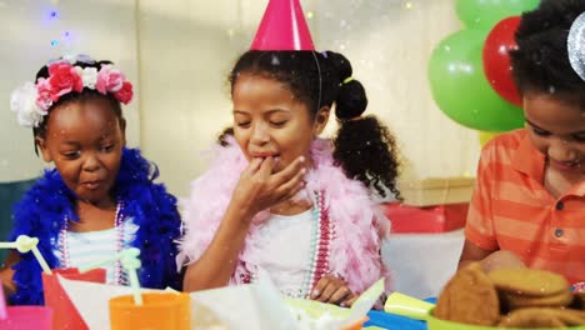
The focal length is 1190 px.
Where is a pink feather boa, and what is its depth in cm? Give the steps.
Location: (339, 204)
Edge pixels: (184, 199), (386, 234)
Size in the image = √((386 - 184)² + (234 - 199)²) = 205 px
Actual size ≈ 35.2 cm
Distance from the camera = focal length · actual size / size in the image = 1190 · 35.2 / 205 = 204.3 cm
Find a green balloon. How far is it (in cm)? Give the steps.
Location: (469, 85)
Edge pixels: (441, 41), (496, 130)
Size in the image = √((496 - 441)² + (130 - 41)²) = 105 px
Actual size ≈ 19.2 cm
Distance from the camera = focal length · actual size / size in the image = 1190 · 19.2 / 105 = 217.6 cm
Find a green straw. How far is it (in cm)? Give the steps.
Location: (128, 264)
Edge pixels: (106, 258), (141, 295)
Size in the image = √((141 - 106)² + (295 - 258)²) = 51 px
Actual size ≈ 6.0 cm
Distance from the camera = focal length · actual size / size in the image = 1190 · 6.0 / 51 = 140.0 cm
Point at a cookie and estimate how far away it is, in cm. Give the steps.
Location: (529, 281)
Edge pixels: (490, 278), (568, 285)
Size in the image = √((568 - 490)² + (285 - 278)²) = 78 px
Actual size ≈ 8.5 cm
Distance from the camera = focal length · actual size / size in the image = 1190 · 8.5 / 78 = 129.7 cm
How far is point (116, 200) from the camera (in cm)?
207.2
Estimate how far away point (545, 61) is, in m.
1.695
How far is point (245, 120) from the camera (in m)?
1.949
